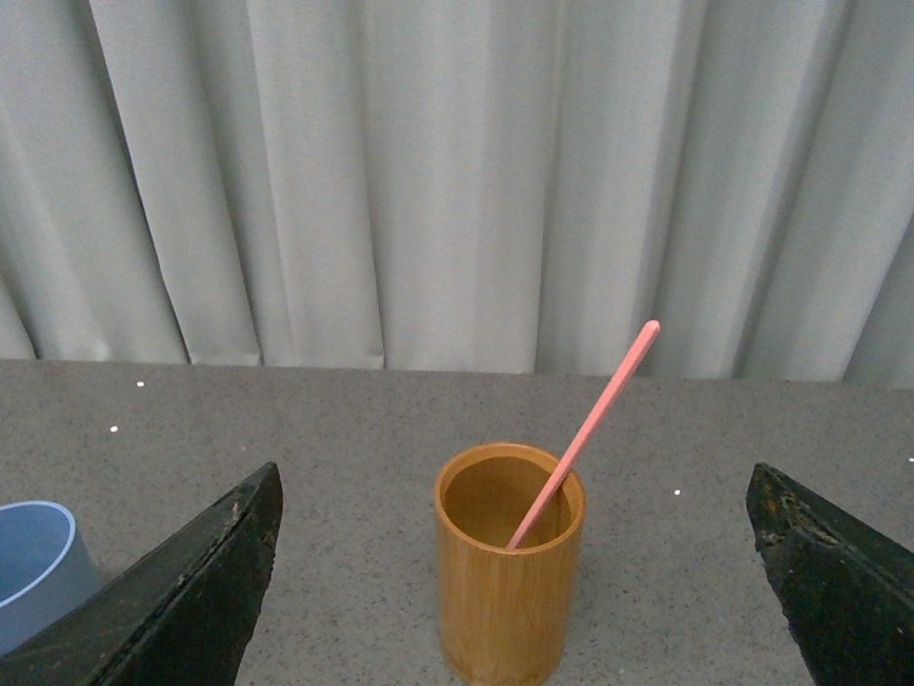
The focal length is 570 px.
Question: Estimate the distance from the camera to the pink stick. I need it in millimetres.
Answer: 282

